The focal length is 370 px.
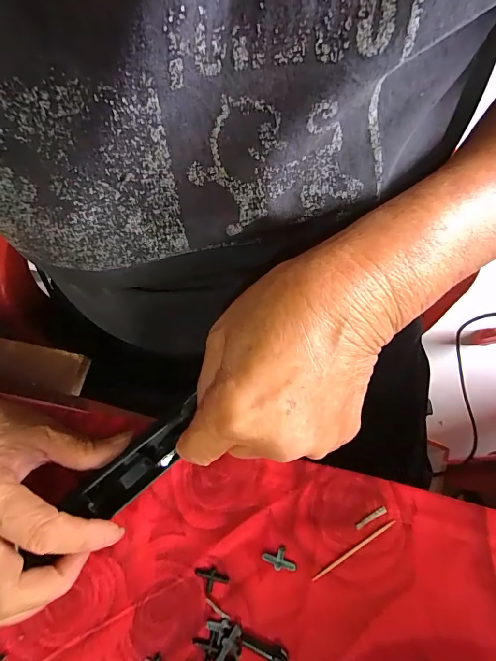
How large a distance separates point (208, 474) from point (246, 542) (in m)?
0.048

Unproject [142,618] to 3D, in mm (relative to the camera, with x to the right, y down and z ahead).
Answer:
(-64, 176, 224)

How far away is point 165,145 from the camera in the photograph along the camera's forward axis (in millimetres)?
156

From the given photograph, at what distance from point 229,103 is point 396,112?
0.253 ft

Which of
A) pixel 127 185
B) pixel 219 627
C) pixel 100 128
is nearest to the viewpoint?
pixel 100 128

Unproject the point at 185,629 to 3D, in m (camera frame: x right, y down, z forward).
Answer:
(-0.037, 0.180, 0.221)

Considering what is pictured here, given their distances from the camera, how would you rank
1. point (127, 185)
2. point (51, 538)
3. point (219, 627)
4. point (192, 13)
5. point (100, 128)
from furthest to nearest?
point (219, 627) → point (51, 538) → point (127, 185) → point (100, 128) → point (192, 13)

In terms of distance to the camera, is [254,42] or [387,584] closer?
[254,42]

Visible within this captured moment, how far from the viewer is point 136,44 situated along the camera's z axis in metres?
0.116

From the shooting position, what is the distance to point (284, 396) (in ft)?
0.497

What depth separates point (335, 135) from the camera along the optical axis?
0.164 meters

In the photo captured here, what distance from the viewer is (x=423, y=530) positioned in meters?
0.234

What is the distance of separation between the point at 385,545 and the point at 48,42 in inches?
11.89

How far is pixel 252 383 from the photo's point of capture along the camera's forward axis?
0.151 meters

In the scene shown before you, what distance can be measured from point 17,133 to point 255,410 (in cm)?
16.1

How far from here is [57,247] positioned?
19.4 centimetres

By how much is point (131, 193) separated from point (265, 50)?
82mm

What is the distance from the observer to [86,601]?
22.7 centimetres

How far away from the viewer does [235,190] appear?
6.70 inches

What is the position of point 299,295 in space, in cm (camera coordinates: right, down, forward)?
(2.2, -1.5, 15.5)

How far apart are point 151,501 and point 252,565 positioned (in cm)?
7.7

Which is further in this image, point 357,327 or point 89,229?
point 89,229

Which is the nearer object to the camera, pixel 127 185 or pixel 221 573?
pixel 127 185
